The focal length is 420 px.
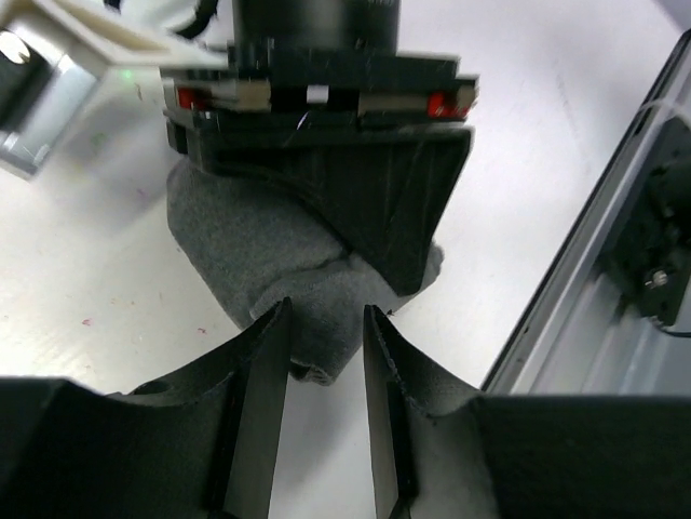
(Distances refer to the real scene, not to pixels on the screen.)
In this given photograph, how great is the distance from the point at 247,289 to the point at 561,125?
0.907ft

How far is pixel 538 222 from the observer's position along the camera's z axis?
27.7 cm

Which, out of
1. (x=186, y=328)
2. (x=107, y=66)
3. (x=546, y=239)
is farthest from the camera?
(x=546, y=239)

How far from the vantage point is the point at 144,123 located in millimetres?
193

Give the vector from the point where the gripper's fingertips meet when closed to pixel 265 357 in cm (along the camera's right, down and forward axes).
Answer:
(-1.3, 0.5, -4.6)

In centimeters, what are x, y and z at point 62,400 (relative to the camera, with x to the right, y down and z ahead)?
(-2.4, 1.2, 3.6)

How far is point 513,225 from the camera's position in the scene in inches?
10.52

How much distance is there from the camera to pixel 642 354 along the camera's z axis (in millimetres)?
275

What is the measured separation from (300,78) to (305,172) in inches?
1.16

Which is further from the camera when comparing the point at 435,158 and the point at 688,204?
the point at 688,204

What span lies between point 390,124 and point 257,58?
5.1cm

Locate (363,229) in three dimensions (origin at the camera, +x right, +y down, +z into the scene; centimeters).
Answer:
(0.7, -1.2, 16.0)

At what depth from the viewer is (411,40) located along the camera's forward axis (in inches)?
10.91

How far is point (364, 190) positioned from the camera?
5.95 inches

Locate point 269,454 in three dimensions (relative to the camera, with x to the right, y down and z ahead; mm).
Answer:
(-20, 53, 115)

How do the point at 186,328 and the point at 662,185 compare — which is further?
the point at 662,185

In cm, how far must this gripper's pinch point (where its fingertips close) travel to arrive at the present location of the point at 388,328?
3.7

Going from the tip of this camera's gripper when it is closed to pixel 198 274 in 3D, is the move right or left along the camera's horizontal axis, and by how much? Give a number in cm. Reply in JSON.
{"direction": "left", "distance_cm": 5.8}

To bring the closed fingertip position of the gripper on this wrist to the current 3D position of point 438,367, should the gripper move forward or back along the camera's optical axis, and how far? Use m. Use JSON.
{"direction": "back", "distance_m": 0.058}

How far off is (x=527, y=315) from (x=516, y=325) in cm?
1.2

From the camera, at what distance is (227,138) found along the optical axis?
11.3cm

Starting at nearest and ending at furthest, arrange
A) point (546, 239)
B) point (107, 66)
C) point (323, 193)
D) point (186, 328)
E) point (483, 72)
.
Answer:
point (107, 66), point (323, 193), point (186, 328), point (546, 239), point (483, 72)

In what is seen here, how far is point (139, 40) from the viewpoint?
0.108 meters

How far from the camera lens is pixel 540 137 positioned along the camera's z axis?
0.302m

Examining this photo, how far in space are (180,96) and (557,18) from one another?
0.360 metres

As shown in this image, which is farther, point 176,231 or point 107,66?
point 176,231

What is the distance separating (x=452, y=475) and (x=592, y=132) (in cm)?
36.2
